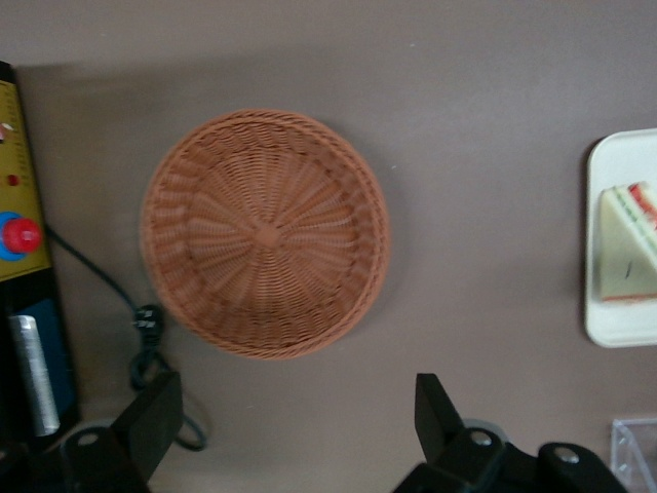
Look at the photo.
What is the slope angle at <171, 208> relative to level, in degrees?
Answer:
56 degrees
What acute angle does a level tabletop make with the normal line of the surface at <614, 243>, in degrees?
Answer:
75 degrees
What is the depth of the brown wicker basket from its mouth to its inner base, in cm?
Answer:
4.5 cm
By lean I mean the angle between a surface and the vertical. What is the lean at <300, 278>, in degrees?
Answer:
89 degrees
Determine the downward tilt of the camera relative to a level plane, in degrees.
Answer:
79 degrees
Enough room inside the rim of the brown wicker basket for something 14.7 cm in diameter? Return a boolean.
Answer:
true
